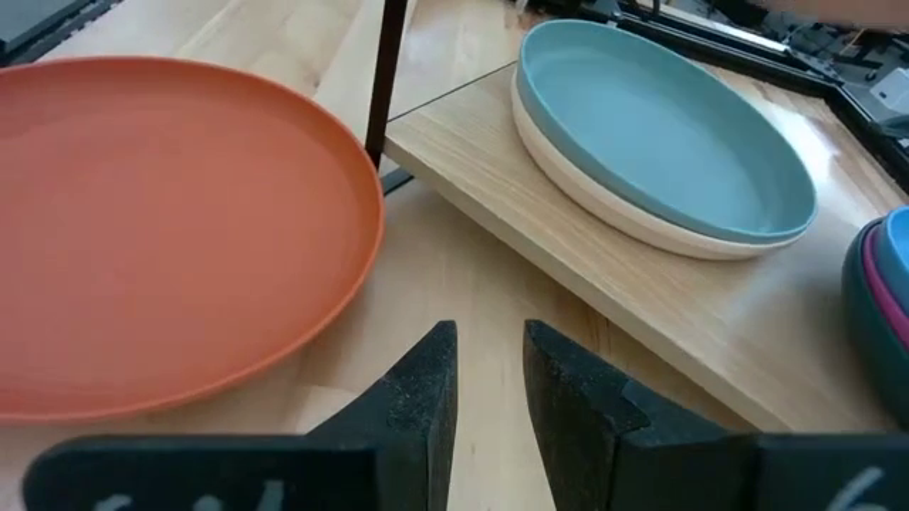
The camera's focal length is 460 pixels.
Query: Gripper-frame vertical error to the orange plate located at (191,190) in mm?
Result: Up 8 millimeters.
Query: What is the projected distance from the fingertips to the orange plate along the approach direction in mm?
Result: Roughly 122 millimeters.
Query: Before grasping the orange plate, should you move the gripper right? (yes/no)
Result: No.
